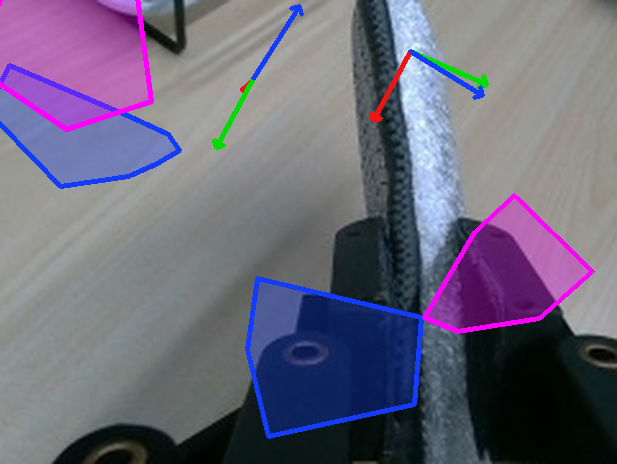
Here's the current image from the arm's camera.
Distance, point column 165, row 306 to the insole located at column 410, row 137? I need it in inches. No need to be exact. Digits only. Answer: 4
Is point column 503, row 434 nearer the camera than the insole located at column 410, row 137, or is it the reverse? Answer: point column 503, row 434
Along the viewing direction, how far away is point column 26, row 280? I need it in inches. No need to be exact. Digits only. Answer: 7
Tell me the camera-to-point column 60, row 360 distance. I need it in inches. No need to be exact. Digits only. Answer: 7
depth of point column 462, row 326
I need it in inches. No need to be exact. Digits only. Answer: 4
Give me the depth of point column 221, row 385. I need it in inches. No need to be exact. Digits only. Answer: 7
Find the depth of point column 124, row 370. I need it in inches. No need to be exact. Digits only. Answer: 7
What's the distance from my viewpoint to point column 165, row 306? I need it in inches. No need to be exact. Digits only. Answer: 7
